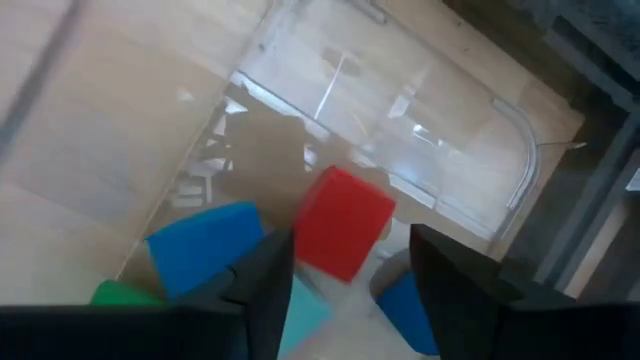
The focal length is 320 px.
**Question:** Sweeping a vertical line from the image's left edge toward its right, would it reach the small red block @ 345,211 before the green block @ 114,294?
**Answer:** no

**Question:** Does nudging the small red block @ 345,211 on its right side, as the camera sees it, move it closer or farther, relative to the green block @ 114,294?
**Answer:** closer

